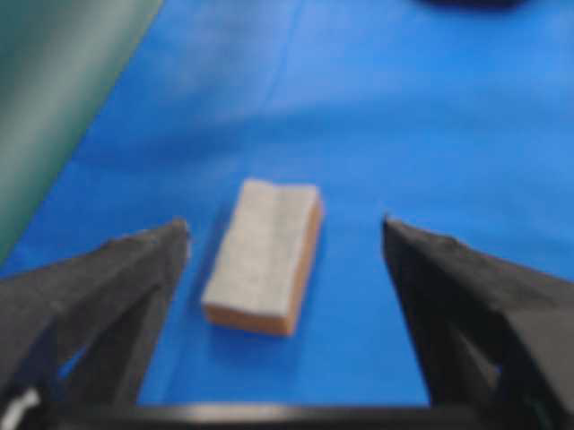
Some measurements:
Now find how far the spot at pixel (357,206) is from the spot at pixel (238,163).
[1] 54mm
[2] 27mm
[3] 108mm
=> 3
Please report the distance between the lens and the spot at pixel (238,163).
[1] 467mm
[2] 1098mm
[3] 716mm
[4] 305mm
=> 1
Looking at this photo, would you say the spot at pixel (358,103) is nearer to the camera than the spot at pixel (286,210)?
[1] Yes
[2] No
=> 2
